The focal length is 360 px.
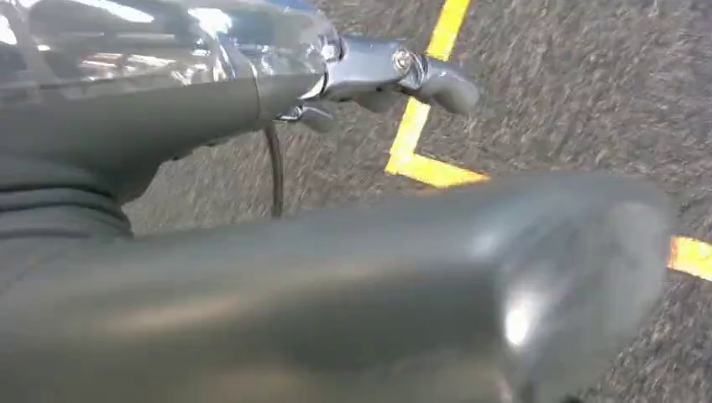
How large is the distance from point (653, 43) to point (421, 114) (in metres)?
0.253

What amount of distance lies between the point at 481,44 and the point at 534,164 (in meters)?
0.161

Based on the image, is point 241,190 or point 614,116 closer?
point 614,116

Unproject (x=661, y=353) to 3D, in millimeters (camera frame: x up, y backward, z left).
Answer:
(-147, -350, -294)

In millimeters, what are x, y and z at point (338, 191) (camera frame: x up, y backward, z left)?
(15, -475, 31)

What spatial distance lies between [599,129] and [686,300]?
7.40 inches

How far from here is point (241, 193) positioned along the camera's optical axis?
1.718ft

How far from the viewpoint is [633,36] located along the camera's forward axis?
0.381 metres

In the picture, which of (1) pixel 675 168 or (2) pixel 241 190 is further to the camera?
(2) pixel 241 190

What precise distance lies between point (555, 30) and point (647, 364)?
0.367m

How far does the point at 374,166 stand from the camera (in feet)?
1.521

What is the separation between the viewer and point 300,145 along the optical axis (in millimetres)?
500

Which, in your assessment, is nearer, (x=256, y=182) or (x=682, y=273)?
(x=682, y=273)

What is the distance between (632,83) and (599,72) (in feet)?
0.111

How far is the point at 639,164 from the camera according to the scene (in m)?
0.370

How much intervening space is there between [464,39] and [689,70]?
23.2cm

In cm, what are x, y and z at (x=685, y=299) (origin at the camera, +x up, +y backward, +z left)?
(-9.4, -34.8, -31.6)

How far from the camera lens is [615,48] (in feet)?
1.267

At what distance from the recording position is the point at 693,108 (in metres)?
0.359

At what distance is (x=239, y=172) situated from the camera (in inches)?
20.76

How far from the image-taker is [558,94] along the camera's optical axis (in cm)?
40.1
